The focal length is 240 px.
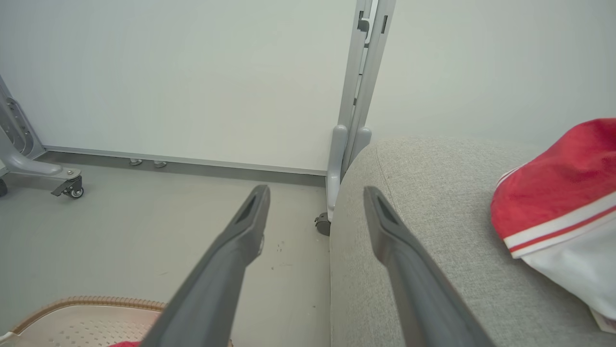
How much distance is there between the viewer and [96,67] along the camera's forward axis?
58.6cm

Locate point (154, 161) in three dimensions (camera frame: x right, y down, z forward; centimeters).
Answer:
(-53.8, -4.4, 82.7)

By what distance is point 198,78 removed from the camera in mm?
597

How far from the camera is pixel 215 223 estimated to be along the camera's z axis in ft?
2.09

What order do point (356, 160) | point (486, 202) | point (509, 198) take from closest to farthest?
point (509, 198), point (486, 202), point (356, 160)

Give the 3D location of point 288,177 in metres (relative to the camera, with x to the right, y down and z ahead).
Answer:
(-0.062, 0.012, 0.825)

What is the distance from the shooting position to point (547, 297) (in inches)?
6.17

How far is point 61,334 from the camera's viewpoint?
1.041 feet

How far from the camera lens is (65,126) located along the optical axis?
2.253ft

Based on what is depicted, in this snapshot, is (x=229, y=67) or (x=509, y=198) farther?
(x=229, y=67)

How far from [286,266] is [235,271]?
0.51 m

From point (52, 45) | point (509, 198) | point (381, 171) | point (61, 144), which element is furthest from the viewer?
point (61, 144)

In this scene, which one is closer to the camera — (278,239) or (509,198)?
(509,198)

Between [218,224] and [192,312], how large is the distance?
2.047 feet

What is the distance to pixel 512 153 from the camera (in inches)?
12.65

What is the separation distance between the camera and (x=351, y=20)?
0.51m

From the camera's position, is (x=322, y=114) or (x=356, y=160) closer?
(x=356, y=160)

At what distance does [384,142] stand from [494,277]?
0.25 meters

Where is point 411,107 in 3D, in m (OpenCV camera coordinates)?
(0.275, -0.172, 0.615)

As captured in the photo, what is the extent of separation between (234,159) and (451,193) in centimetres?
61.4

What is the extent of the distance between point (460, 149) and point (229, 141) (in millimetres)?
581

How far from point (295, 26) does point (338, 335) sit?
1.912ft

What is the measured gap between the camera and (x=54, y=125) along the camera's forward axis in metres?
0.69
